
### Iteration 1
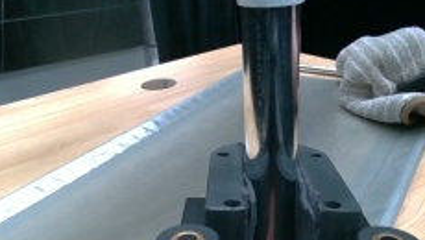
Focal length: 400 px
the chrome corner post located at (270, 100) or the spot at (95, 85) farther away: The spot at (95, 85).
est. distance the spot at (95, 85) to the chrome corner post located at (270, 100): 533 millimetres.
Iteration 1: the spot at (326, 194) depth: 80 millimetres.
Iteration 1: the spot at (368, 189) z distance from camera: 305 millimetres.

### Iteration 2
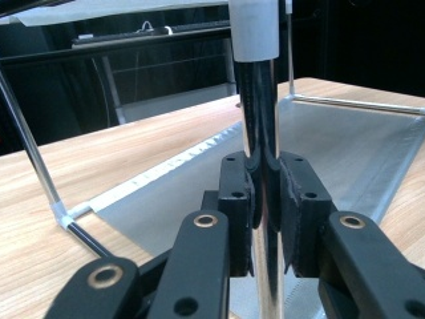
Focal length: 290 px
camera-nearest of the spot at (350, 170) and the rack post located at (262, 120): The rack post located at (262, 120).
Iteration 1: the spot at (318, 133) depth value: 402 millimetres.
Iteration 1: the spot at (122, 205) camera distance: 306 millimetres.

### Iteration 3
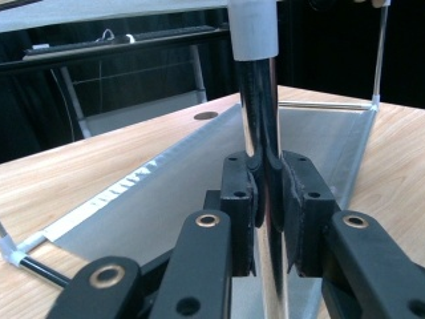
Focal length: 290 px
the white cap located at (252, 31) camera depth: 78 millimetres.
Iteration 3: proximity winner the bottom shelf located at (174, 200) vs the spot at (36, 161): The bottom shelf located at (174, 200).
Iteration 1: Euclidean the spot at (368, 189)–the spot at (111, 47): 1766 millimetres.

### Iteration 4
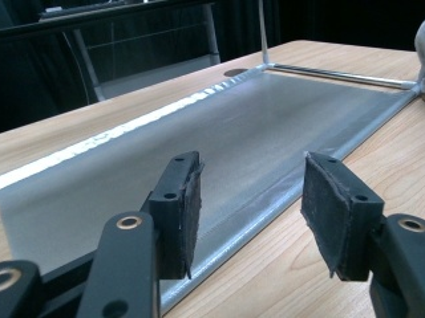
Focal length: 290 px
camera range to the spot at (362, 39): 1267 millimetres.
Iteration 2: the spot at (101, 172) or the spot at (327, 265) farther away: The spot at (101, 172).
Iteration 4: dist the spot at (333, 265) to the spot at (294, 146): 225 millimetres.
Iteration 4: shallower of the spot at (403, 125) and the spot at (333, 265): The spot at (333, 265).
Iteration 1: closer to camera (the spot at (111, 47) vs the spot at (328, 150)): The spot at (328, 150).
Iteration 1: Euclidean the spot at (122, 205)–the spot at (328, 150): 191 millimetres.
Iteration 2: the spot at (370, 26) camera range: 1253 millimetres.
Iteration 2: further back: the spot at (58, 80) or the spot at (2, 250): The spot at (58, 80).
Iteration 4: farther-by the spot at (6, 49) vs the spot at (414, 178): 1033 millimetres.
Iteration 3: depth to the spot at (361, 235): 63 millimetres.
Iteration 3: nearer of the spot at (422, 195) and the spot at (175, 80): The spot at (422, 195).
